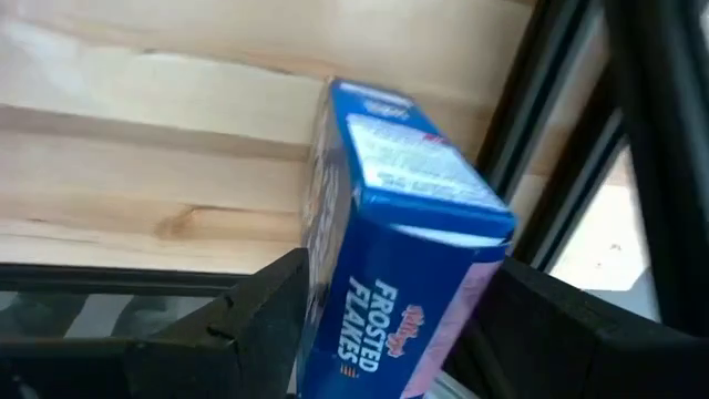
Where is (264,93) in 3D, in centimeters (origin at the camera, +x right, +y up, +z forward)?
(-4.8, 5.3, 18.0)

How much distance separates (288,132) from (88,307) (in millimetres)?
178

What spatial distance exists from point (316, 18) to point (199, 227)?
0.135m

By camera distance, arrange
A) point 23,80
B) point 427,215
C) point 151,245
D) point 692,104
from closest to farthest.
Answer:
point 427,215, point 692,104, point 23,80, point 151,245

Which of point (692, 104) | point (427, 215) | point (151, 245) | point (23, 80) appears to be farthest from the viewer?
point (151, 245)

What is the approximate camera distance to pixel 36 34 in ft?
0.502

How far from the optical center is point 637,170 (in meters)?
0.116

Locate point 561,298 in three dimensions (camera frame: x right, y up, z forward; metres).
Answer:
(0.040, -0.020, 0.071)

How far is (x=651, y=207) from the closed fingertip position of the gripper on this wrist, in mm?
81

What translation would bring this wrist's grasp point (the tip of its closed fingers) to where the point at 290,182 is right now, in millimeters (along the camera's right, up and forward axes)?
(-51, 28, 98)

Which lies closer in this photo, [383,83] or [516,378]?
[516,378]

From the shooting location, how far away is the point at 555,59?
0.181 meters

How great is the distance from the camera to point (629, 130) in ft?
0.391

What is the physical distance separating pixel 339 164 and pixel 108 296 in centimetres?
21.4

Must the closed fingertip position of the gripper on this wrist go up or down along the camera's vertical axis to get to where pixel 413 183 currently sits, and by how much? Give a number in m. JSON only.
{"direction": "up", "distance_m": 0.022}

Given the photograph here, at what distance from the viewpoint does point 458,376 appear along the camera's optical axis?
20.5 cm

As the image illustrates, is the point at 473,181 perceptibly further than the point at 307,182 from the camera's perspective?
No

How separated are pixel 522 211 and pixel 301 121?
6.03 inches

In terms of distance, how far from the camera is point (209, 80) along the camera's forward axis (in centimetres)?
17.3

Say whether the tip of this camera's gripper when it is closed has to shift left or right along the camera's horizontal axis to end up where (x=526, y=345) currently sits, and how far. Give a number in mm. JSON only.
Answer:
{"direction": "right", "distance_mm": 25}

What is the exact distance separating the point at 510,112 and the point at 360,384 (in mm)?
162

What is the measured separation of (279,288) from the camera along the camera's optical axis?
77 millimetres

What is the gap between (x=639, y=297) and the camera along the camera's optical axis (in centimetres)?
30.8

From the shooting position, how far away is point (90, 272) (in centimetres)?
21.8

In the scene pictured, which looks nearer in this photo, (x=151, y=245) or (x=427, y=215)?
(x=427, y=215)

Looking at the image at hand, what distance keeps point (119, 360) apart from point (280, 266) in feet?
0.179

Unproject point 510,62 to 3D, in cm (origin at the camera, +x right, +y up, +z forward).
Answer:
(8.0, 7.3, 19.1)
